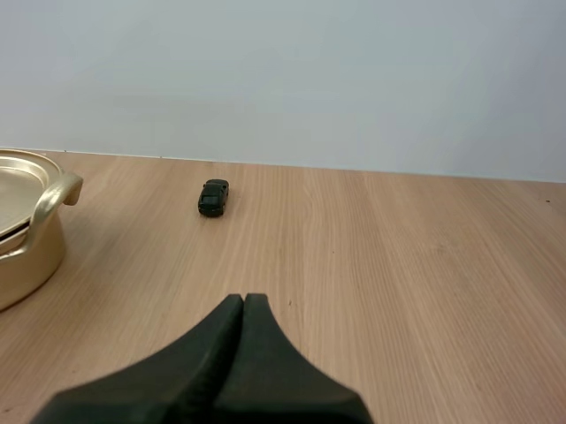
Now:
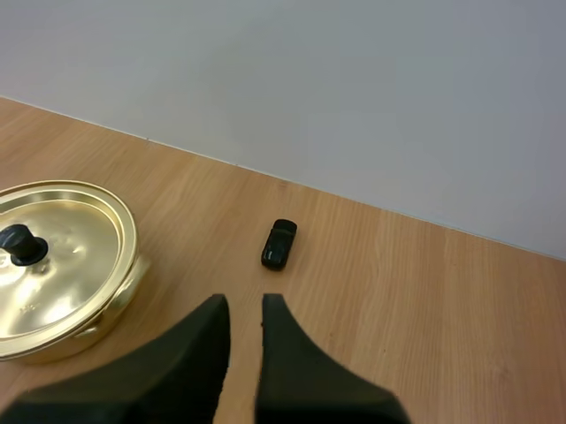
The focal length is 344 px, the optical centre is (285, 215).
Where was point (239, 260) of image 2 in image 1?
[176, 216]
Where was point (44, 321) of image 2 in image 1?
out of view
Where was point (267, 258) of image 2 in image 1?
[204, 202]
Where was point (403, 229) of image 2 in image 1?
[325, 176]
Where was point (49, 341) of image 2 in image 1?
out of view
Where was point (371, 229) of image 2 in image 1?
[298, 180]
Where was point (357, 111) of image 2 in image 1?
[259, 70]
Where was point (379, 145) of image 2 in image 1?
[285, 99]
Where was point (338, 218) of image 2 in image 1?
[265, 177]
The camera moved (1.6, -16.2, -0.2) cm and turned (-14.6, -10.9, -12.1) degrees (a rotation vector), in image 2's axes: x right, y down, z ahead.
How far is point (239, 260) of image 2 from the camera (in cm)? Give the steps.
Same point in image 1: (176, 216)
Lens distortion: small
Corrected for the turn = (176, 216) rotated by (14.6, 10.9, 12.1) degrees = (253, 112)
Shift in y = 112 − 260 = -148 px
Pixels from centre = 112 − 215 = -103 px
Depth = (focal length × move down − pixels from centre × move ahead) / shift = (344 × (-16.2) − (-103) × (-0.2)) / (-148) = (-5572.8 − 20.6) / (-148) = -5593.4 / (-148) = 37.8 cm
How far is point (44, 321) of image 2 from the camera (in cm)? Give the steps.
Same point in image 1: out of view, so can't triangulate
Depth ≈ 25.1 cm
